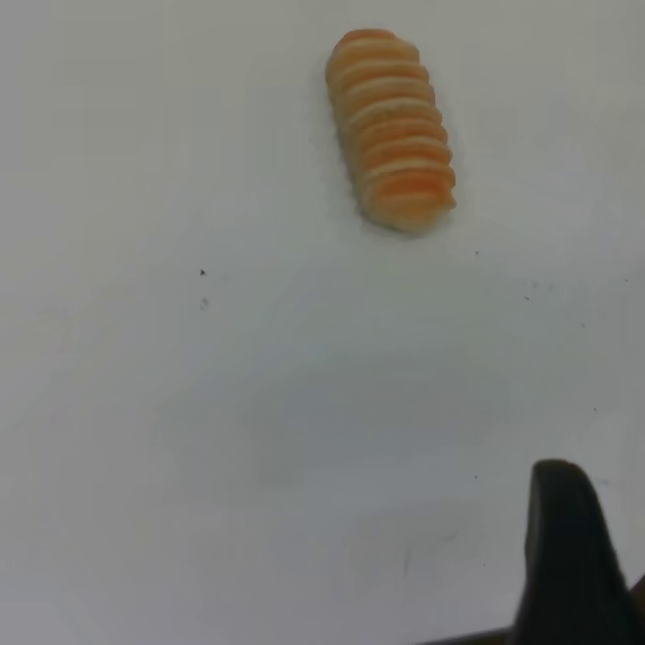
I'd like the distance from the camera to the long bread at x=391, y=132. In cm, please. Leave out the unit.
45.6
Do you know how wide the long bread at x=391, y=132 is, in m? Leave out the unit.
0.061
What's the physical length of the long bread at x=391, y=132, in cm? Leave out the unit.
12.6
